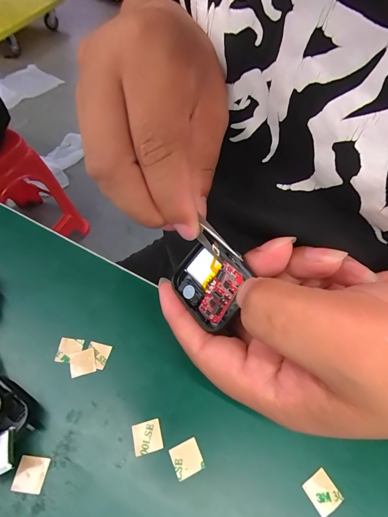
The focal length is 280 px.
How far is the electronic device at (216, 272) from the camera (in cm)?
14.6
